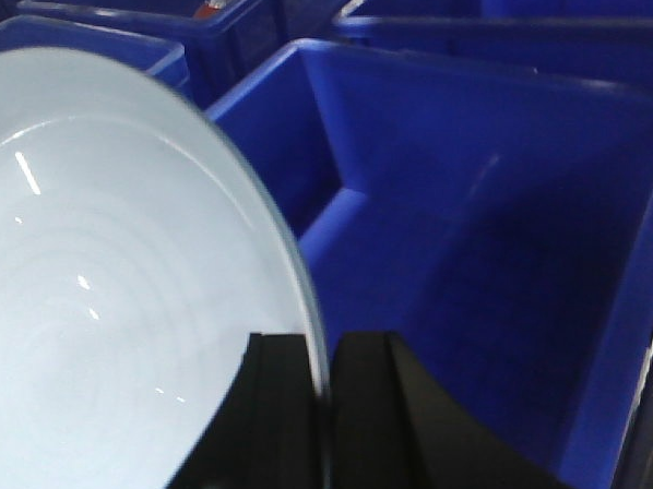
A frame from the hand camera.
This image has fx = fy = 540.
From the camera, how far is the open blue crate at pixel [463, 253]?

Somewhere near 52.0 centimetres.

I want the one farther from the camera, the point at [310, 175] or the point at [469, 440].

The point at [310, 175] is further.

Depth reading at the point at [392, 117]?

Its depth is about 51.2 centimetres.

